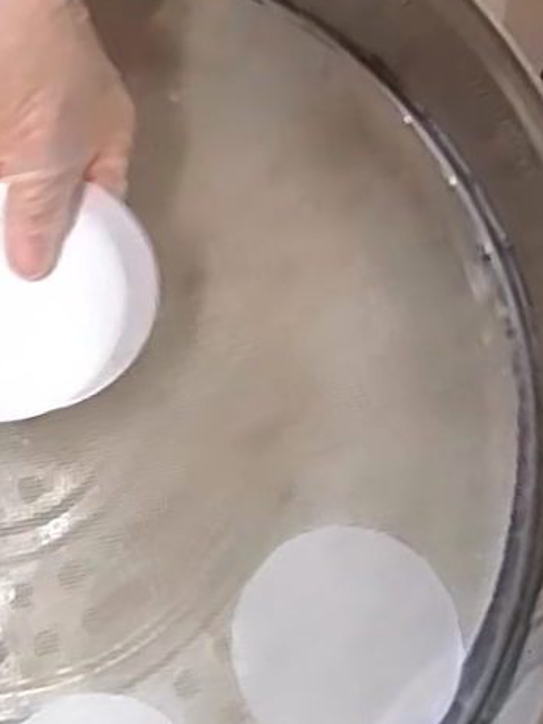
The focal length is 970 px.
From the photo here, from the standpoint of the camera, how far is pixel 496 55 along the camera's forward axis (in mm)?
386

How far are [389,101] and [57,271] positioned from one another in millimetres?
199

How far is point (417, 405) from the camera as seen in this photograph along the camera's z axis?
45.5cm

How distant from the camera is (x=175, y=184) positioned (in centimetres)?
47.2

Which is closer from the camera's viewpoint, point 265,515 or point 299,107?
point 265,515

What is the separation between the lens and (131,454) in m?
0.444

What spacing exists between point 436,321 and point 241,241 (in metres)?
0.100

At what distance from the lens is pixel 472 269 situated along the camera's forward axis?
18.69 inches

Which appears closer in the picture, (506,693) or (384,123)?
(506,693)

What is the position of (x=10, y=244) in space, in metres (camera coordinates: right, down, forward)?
(-0.102, -0.046, 0.371)

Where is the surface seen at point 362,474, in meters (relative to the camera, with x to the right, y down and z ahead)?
(0.040, 0.050, 0.442)

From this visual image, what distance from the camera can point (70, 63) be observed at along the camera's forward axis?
352 millimetres

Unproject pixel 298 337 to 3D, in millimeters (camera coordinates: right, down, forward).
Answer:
(12, -12, 457)

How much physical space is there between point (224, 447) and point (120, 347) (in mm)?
84

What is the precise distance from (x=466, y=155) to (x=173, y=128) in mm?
144

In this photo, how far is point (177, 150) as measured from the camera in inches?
18.74

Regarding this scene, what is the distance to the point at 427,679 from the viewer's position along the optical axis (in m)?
0.421

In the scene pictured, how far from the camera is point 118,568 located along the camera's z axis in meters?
0.433

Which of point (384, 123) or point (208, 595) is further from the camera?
point (384, 123)

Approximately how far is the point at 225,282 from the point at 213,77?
0.110 metres
